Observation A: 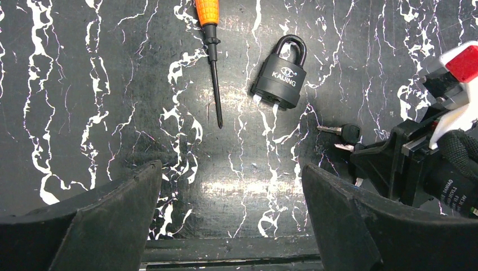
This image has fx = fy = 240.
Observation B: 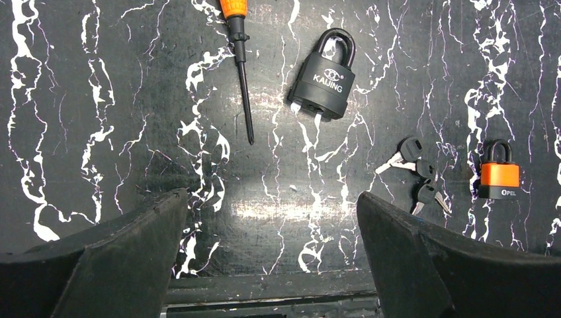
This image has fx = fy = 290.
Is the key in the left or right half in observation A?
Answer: right
